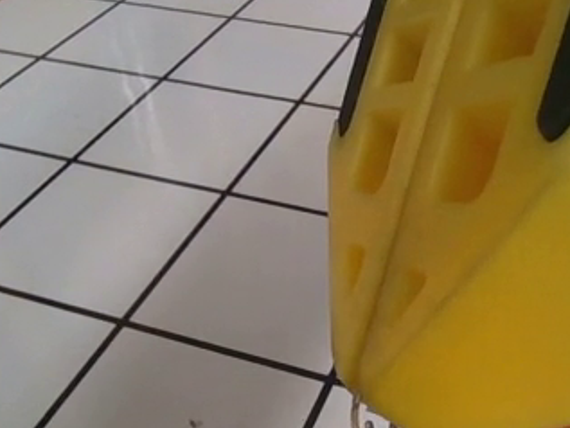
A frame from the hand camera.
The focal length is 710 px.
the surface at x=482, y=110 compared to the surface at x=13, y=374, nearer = the surface at x=482, y=110
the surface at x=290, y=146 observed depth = 42.5 centimeters
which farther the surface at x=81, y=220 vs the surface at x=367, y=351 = the surface at x=81, y=220
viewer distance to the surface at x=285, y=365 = 29.6 centimeters
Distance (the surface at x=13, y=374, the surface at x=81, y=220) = 10.2 centimeters
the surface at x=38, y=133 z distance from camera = 45.7 centimeters
